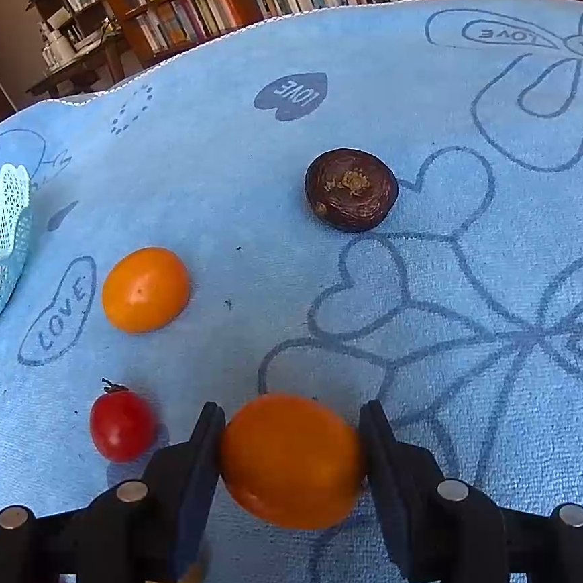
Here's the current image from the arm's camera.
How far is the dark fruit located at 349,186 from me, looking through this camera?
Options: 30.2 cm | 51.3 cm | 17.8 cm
17.8 cm
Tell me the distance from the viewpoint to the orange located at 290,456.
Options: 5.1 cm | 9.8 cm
9.8 cm
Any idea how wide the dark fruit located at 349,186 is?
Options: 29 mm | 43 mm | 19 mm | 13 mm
43 mm
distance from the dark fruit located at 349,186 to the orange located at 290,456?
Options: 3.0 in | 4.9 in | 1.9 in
4.9 in
